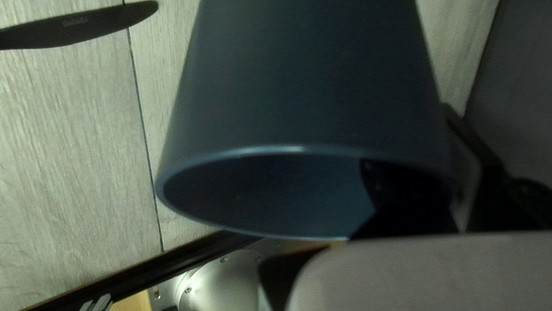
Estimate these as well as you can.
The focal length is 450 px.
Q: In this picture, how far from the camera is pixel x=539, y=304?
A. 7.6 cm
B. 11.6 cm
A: A.
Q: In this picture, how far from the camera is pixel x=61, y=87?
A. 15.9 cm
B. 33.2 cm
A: B.
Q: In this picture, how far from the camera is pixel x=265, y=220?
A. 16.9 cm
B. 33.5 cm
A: A.
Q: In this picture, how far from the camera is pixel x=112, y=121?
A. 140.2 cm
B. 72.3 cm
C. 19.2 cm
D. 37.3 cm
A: D.
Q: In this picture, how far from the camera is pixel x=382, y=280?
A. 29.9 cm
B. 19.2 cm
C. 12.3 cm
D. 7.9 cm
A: D.
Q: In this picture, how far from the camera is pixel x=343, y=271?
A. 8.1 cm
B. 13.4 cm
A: A.
